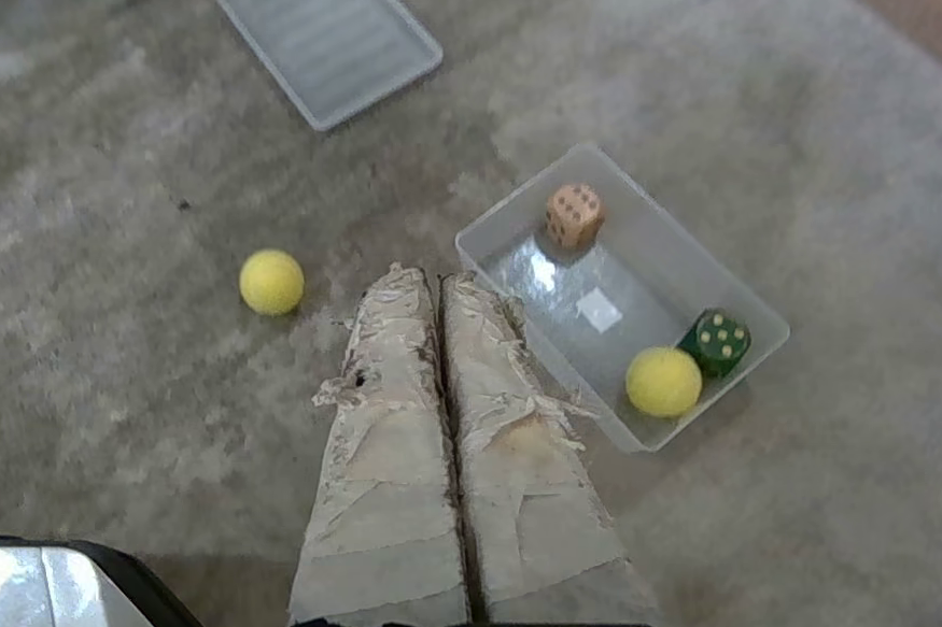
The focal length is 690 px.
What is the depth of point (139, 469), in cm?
69.7
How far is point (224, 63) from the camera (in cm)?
86.4
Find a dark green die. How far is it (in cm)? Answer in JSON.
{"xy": [714, 340], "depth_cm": 63.4}
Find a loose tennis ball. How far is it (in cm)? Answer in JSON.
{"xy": [270, 282], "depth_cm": 69.0}
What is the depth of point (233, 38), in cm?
87.7
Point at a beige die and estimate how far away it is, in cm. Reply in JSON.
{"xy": [574, 213], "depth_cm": 69.4}
